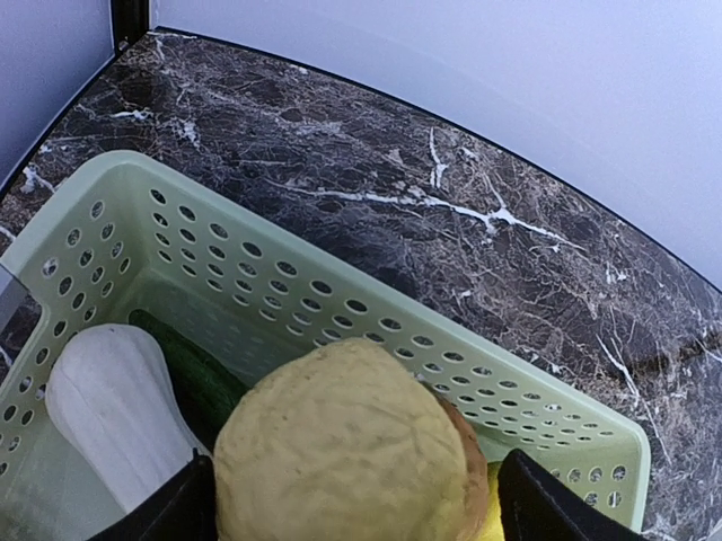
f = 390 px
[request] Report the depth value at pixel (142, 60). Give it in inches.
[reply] 10.2 inches
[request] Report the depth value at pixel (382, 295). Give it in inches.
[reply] 5.4 inches
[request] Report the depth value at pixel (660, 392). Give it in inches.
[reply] 11.3 inches
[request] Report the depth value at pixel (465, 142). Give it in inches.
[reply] 13.0 inches
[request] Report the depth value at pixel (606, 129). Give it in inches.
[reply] 12.7 inches
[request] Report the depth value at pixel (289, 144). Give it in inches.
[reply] 10.4 inches
